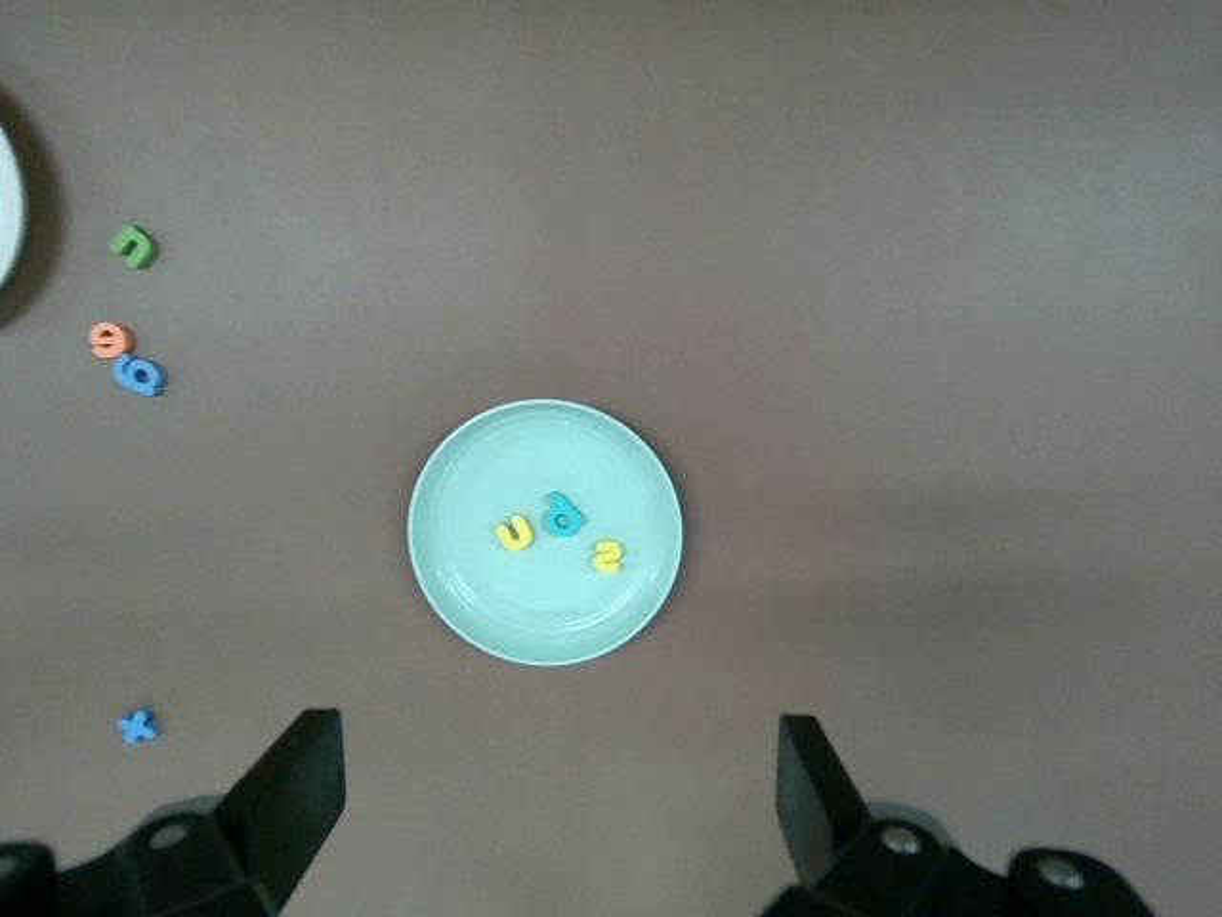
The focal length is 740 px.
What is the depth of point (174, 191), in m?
0.53
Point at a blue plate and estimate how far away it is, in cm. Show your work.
Pixel: (537, 602)
Edges: (407, 533), (680, 533)
Size in pixels = 680 - 407 = 273 px
True size ~ 19.9 cm
Distance from the camera = focal length * true size / size in pixels = 740 * 19.9 / 273 = 53.9 cm
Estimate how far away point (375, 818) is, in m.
0.60
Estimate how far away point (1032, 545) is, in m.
0.56
